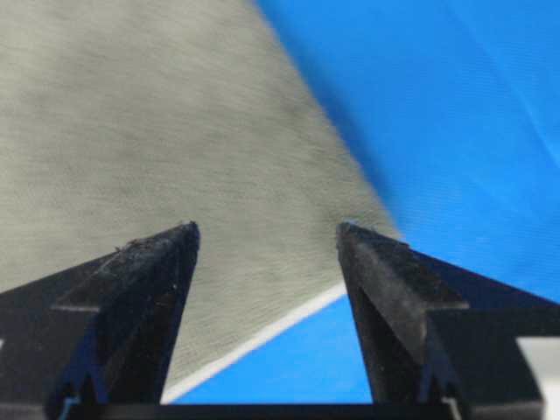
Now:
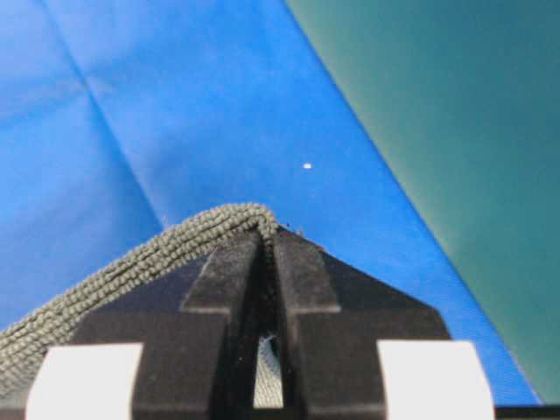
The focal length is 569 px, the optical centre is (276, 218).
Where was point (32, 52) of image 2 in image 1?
out of view
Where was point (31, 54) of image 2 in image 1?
out of view
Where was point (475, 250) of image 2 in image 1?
out of view
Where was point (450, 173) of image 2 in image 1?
out of view
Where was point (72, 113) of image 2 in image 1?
out of view
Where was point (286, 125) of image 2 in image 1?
out of view
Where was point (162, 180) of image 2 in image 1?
out of view
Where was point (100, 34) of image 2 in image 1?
out of view
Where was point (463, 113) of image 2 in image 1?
out of view
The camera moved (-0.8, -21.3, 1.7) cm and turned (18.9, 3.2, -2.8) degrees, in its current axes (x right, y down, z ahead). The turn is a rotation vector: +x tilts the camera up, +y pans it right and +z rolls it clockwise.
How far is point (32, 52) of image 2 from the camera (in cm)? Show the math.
Match in image 1: out of view, so can't triangulate
Estimated depth ≈ 34.3 cm
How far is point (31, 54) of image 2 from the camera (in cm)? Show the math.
Match in image 1: out of view, so can't triangulate
Estimated depth ≈ 34.2 cm
